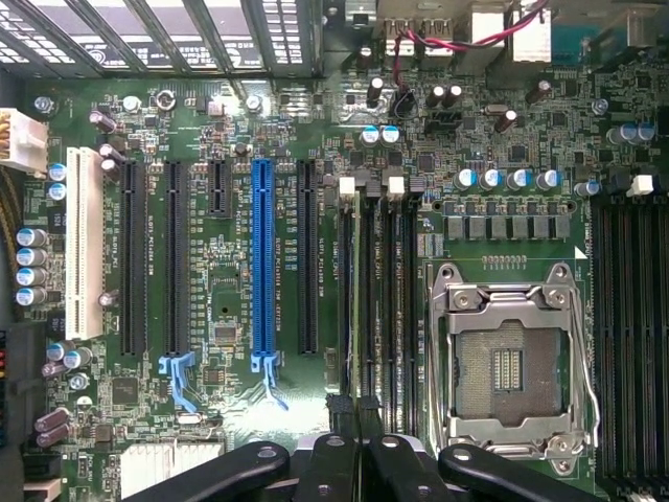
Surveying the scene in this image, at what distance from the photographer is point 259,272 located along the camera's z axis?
192 millimetres

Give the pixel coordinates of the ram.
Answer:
[355,294]

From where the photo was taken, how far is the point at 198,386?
196 millimetres

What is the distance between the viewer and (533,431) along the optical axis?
195 millimetres

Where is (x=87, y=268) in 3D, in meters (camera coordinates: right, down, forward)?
(-0.111, 0.006, 0.184)

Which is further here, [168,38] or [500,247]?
[500,247]

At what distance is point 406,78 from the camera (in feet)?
0.66

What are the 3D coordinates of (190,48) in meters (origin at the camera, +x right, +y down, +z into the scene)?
(-0.061, -0.089, 0.175)

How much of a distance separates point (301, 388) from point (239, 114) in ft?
0.45

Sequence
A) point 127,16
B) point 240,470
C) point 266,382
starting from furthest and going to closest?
1. point 266,382
2. point 127,16
3. point 240,470

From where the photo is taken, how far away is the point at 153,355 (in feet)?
0.64

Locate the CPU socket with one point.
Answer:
(512, 365)

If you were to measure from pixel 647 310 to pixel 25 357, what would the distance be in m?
0.29

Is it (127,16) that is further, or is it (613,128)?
(613,128)

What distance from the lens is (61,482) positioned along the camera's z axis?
0.19m

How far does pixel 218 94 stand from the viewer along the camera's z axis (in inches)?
7.86

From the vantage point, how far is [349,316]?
19.7cm

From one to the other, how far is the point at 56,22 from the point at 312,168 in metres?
0.12

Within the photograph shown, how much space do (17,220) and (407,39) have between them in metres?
0.20
